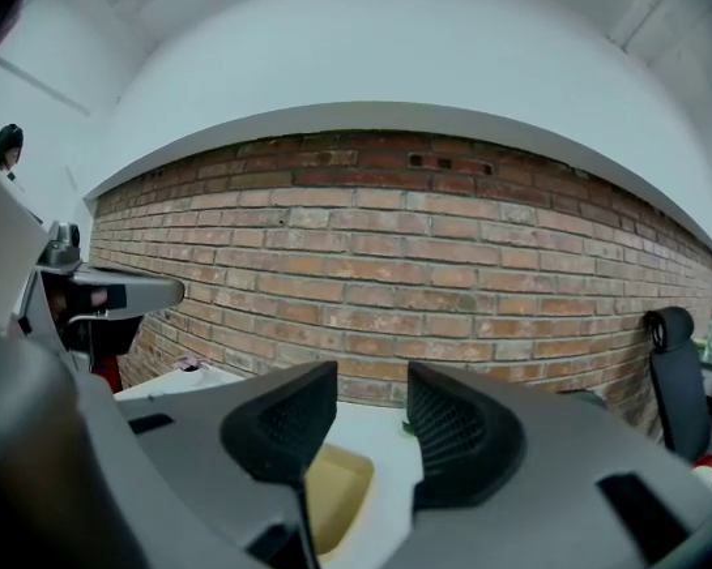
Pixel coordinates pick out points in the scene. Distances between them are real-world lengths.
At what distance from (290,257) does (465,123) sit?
0.515 meters

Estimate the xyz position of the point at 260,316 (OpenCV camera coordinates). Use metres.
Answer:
(-0.251, 0.086, 0.498)

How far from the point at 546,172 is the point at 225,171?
969 millimetres

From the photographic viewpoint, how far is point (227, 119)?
1.164 feet

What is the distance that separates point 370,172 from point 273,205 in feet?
0.878

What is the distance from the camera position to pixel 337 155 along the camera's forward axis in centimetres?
45.1

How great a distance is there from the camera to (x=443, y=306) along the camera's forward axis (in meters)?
0.418

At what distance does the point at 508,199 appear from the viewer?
0.380m

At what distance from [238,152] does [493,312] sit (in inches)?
33.95

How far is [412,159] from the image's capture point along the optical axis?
16.49 inches

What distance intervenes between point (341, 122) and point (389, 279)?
1.281 ft

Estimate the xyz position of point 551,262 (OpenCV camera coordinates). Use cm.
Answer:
(49.6, -4.4, 36.4)

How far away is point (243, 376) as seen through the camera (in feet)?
1.672

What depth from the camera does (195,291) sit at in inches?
21.22

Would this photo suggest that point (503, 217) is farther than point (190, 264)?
No

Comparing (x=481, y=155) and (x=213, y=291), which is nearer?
(x=481, y=155)

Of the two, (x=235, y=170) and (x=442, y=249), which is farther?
(x=235, y=170)

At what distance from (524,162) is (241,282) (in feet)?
2.768

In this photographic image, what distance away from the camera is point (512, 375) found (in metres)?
0.389

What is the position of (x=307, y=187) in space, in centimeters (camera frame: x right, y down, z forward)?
(-12.8, -24.9, 46.8)

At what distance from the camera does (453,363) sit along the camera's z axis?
41.6 cm
